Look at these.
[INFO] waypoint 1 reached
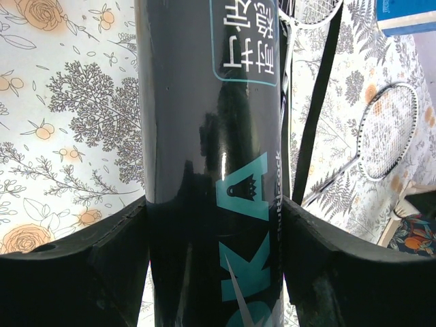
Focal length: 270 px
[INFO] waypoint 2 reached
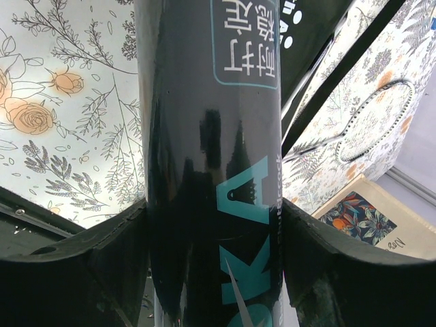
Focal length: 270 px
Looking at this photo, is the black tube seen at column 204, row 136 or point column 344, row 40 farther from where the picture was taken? point column 344, row 40
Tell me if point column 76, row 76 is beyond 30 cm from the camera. no
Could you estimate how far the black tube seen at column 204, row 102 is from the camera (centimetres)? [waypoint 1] 9.6 cm
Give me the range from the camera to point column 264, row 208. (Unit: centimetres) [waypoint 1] 10.7 cm
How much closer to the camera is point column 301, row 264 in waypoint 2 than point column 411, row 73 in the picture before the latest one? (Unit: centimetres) 48.0 cm
